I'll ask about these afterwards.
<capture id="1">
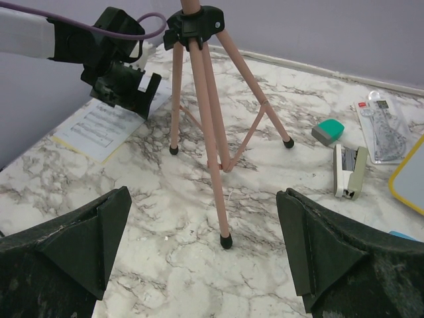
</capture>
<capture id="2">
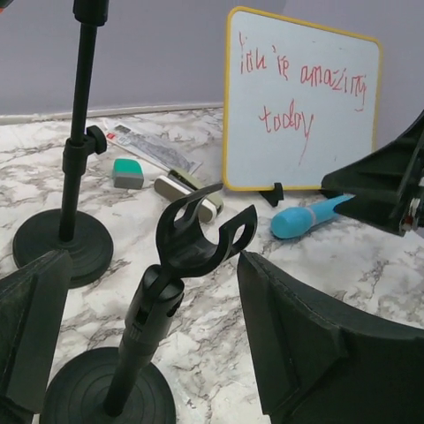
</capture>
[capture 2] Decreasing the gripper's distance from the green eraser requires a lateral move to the left.
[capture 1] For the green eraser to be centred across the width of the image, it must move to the left.
